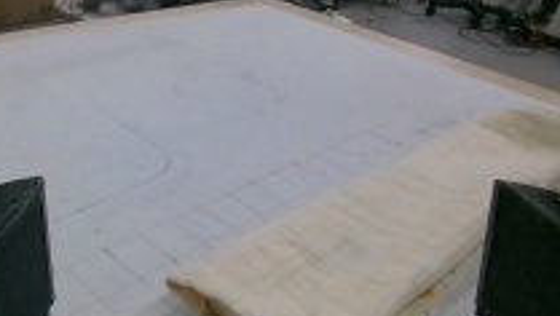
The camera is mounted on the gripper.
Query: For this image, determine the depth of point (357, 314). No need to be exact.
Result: 22cm from the camera.
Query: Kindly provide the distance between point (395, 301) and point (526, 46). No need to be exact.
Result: ~324cm
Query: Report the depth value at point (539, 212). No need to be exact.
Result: Somewhere near 9cm.
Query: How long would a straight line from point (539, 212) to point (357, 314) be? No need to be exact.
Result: About 14cm, straight-line.
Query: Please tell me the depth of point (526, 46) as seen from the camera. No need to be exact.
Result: Approximately 317cm.
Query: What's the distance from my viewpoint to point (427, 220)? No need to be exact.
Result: About 28cm from the camera.
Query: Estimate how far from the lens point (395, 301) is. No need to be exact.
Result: 23cm, roughly.
